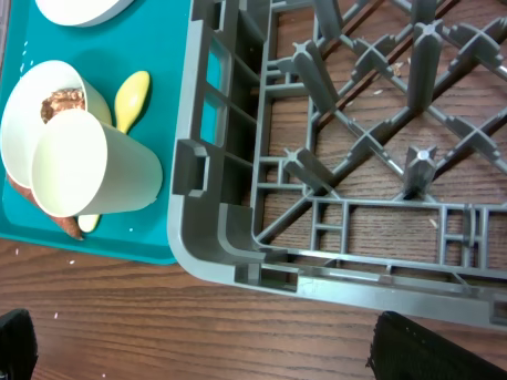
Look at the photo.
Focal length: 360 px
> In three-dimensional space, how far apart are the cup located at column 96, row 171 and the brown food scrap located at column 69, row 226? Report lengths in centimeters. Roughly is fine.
13 centimeters
